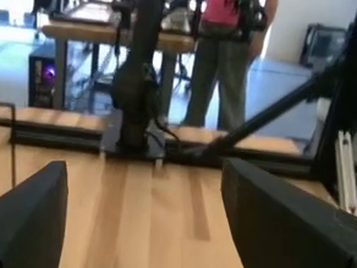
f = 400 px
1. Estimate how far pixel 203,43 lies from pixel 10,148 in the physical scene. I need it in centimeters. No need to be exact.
176 cm
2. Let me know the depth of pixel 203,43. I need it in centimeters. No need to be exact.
233 cm
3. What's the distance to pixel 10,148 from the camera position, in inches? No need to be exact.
29 in
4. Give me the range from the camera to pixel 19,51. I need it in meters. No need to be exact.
4.09 m
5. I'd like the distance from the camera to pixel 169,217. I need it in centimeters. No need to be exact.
63 cm
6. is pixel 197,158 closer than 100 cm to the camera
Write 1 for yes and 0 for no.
1
